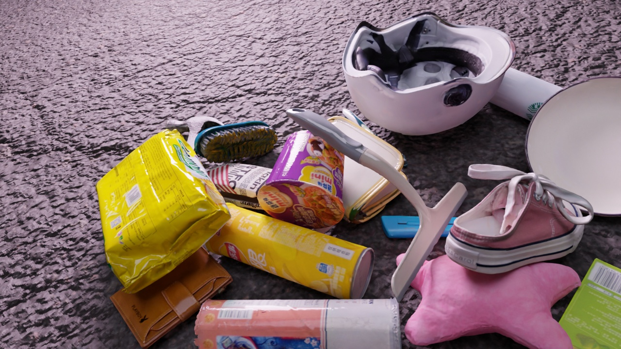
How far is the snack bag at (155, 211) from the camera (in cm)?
60.5
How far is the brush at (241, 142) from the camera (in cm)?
74.4
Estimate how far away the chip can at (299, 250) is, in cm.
56.5
